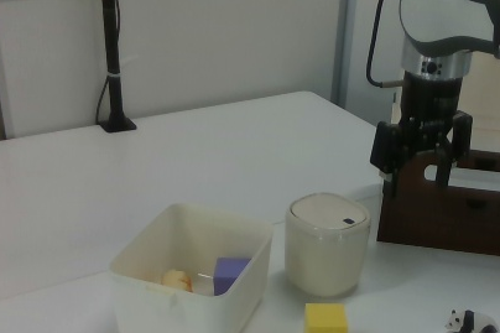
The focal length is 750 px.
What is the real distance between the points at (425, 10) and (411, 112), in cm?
20.2
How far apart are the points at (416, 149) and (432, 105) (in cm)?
6.5
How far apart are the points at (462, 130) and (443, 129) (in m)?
0.044
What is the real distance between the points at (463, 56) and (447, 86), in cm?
4.1
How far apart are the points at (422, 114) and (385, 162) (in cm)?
7.7
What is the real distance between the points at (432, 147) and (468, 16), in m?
0.280
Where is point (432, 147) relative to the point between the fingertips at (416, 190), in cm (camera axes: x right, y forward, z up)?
1.7, -3.9, 5.2
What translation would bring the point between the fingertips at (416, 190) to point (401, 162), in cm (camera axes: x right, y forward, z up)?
-2.6, -5.5, 3.0
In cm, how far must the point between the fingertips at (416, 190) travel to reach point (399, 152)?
7.5
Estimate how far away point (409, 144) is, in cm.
99.1
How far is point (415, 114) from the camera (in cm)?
96.2
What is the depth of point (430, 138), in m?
1.000
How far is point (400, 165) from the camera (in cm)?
99.6
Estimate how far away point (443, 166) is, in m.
1.055
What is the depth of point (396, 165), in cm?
99.3
